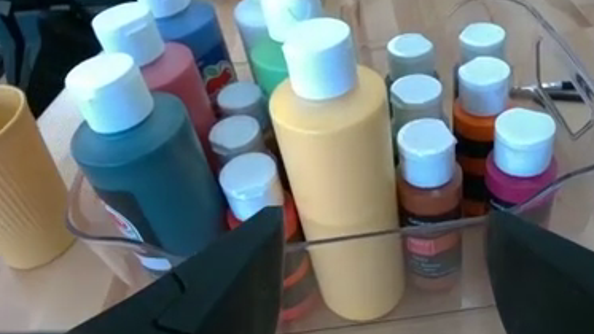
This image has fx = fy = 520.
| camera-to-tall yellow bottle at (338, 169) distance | 8.3in |
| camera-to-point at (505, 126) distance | 9.2in |
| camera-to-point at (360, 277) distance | 9.9in |
